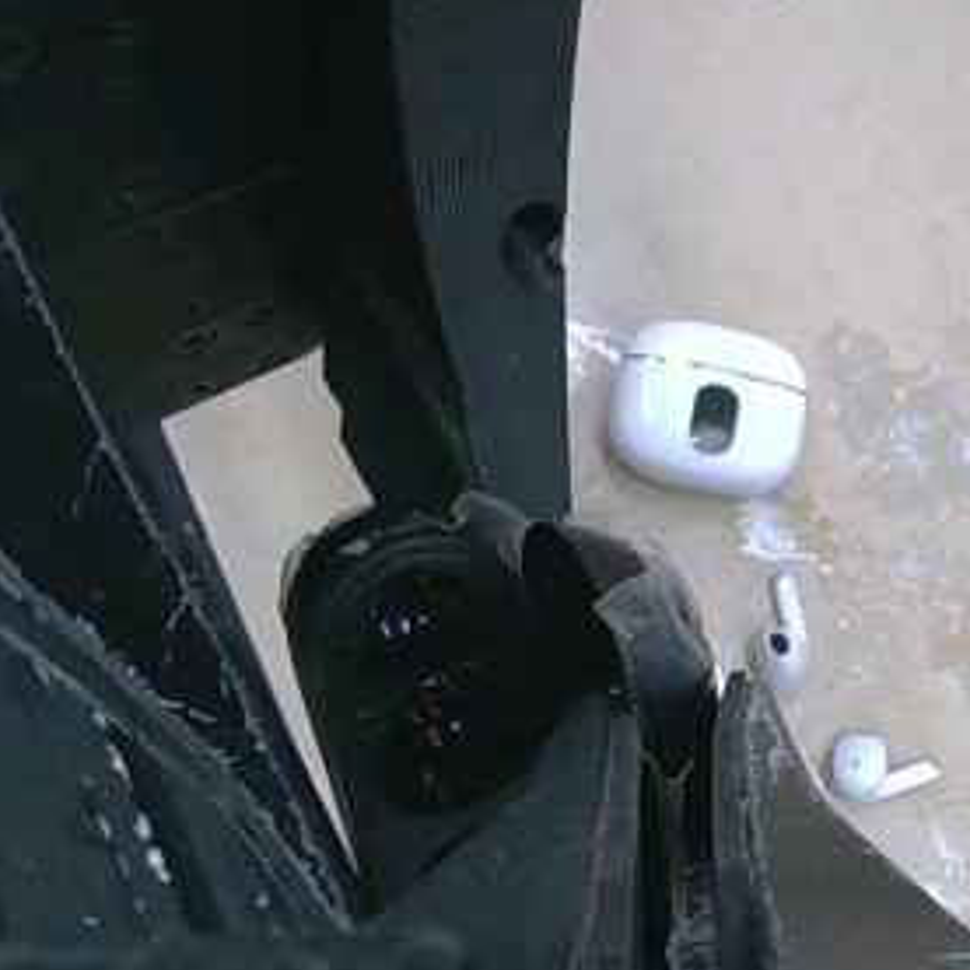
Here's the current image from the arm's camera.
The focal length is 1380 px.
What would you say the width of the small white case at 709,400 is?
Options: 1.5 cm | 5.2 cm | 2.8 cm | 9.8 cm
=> 5.2 cm
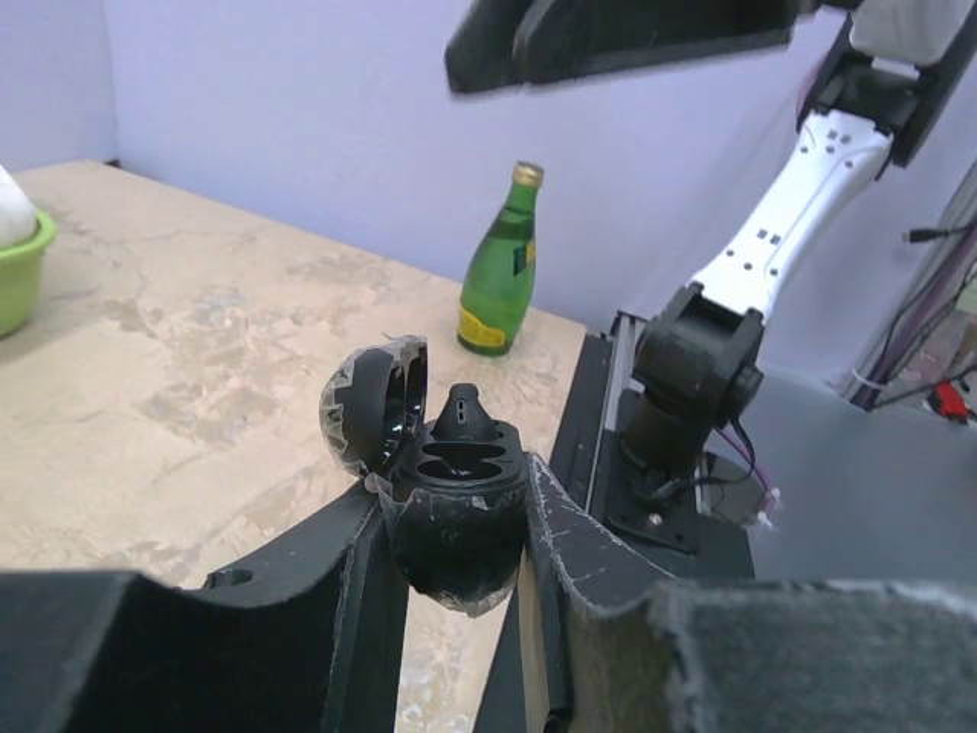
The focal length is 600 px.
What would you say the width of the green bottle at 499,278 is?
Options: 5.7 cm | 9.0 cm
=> 5.7 cm
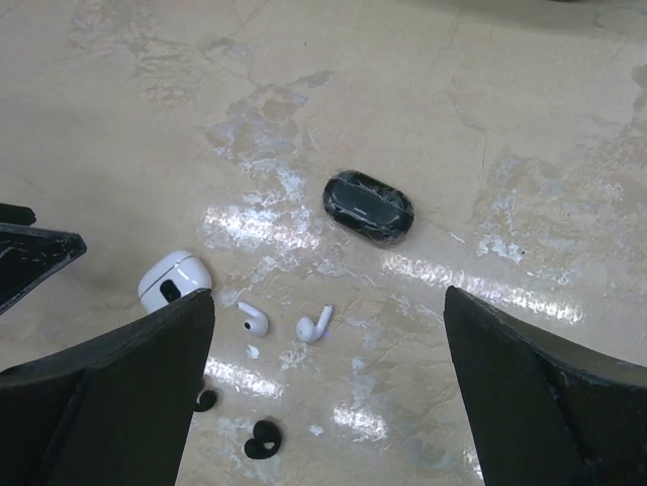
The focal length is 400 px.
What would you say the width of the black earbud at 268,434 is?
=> 1.9 cm.
